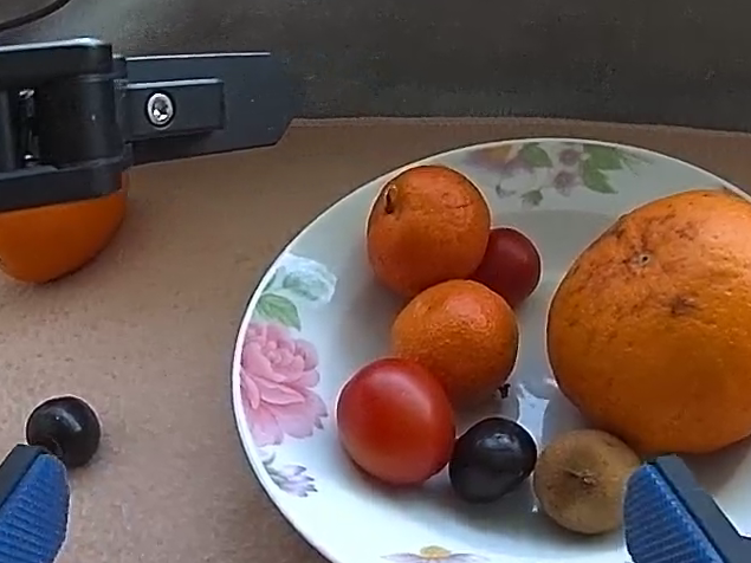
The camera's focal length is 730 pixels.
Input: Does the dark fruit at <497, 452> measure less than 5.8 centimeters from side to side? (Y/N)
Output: Y.
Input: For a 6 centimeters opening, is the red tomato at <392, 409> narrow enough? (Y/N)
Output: Y.
